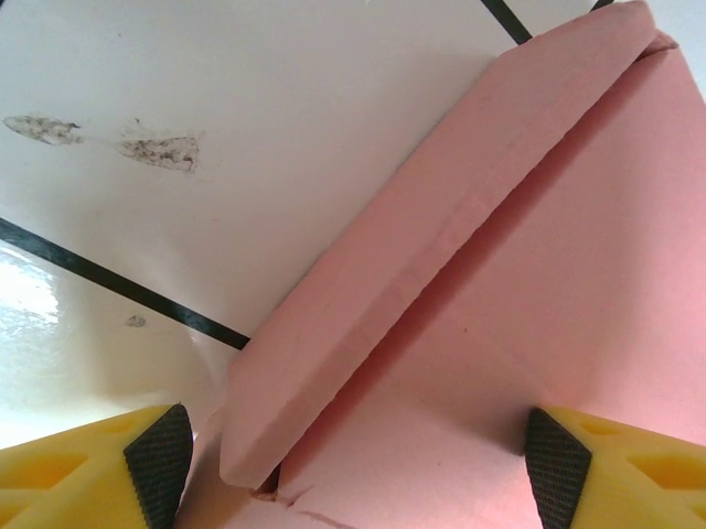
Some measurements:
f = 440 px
The distance from the camera to the spot at (466, 53) is 101 mm.
The distance from the camera to the spot at (541, 39) is 87 mm.
From the viewpoint of this photo, the pink sheet @ (530, 287) is 78 mm away.
Checking the spot at (588, 83) against the spot at (163, 132), the one with less depth is the spot at (588, 83).
The spot at (404, 357) is at a depth of 73 mm.
Between the spot at (404, 357) and the pink sheet @ (530, 287), the distance is 26 mm.
As the crow flies, the spot at (163, 132) to the spot at (346, 333) is 56 mm.
Going straight from the spot at (466, 53) to the spot at (94, 44) covers 78 mm.
